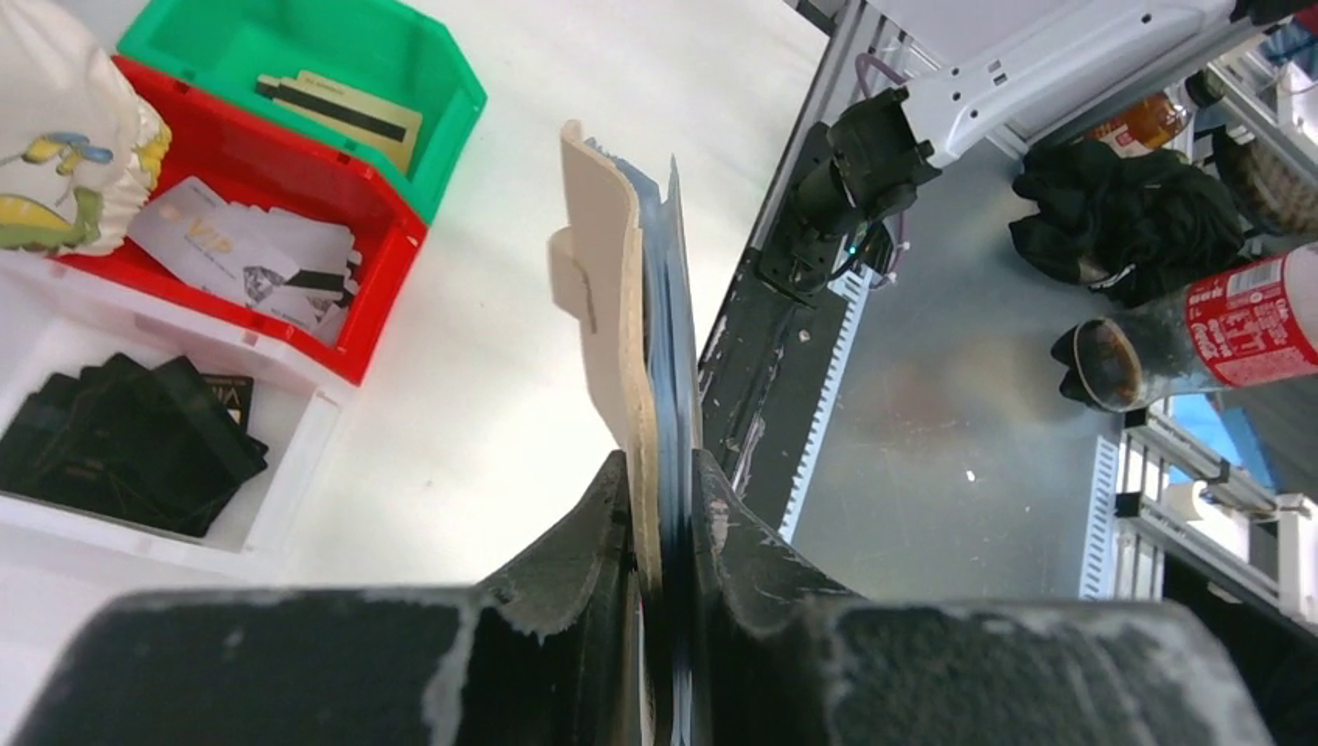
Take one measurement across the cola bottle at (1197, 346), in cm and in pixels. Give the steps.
Physical size ≈ 9.9 cm
Edge pixels: (1179, 289), (1212, 390)
Size in the image = √((1212 − 1179)² + (390 − 289)²) = 106 px
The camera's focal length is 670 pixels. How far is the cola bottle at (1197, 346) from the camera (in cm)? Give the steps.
Depth = focal length × physical size / size in the image = 670 × 9.9 / 106 = 62.6 cm
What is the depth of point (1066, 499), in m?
0.70
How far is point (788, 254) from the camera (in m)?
0.61
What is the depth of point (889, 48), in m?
0.77
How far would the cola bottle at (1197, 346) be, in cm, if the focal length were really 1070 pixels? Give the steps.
Depth = focal length × physical size / size in the image = 1070 × 9.9 / 106 = 99.9 cm
